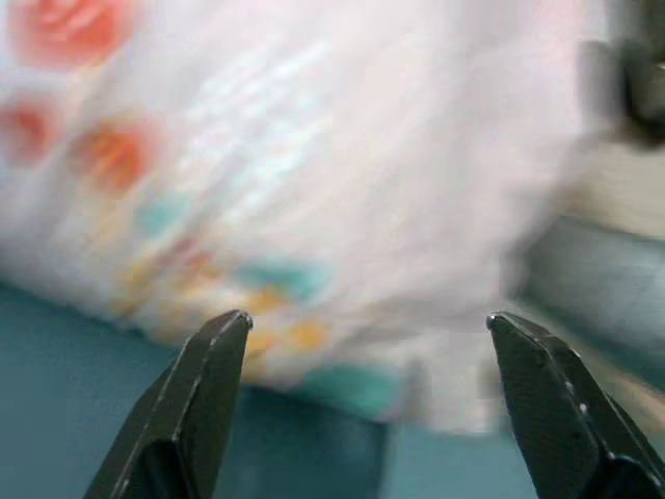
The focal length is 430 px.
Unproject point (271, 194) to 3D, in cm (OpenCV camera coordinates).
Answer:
(-2.5, -2.1, 16.9)

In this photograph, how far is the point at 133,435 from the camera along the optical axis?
69 mm

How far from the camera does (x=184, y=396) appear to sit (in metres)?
0.075

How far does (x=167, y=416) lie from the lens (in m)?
0.071

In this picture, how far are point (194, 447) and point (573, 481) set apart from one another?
6.8cm

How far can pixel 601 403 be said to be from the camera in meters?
0.075

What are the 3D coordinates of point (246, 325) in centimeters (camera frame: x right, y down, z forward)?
(-2.4, 2.1, 11.2)

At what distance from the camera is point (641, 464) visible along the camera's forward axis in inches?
2.75

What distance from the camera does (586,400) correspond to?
0.075m

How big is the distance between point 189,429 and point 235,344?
0.031 m

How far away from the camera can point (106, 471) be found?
6.5 centimetres

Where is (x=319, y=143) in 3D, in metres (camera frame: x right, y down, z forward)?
(-0.006, -0.041, 0.169)

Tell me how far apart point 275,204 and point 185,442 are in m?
0.112

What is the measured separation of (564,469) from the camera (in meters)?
0.078

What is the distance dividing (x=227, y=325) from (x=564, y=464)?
2.88 inches

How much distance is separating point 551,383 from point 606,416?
1.1 cm

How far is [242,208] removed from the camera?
170 mm

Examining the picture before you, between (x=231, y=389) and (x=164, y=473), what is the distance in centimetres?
3.0
